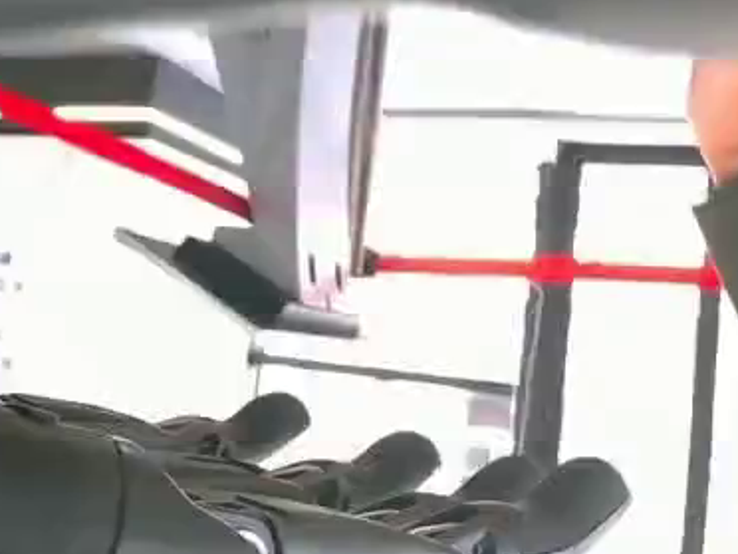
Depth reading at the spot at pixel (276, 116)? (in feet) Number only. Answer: 4.6
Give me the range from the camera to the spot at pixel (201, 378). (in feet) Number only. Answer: 10.8
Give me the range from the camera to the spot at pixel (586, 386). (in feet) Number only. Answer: 11.2
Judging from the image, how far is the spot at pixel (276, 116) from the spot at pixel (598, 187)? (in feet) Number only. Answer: 8.1
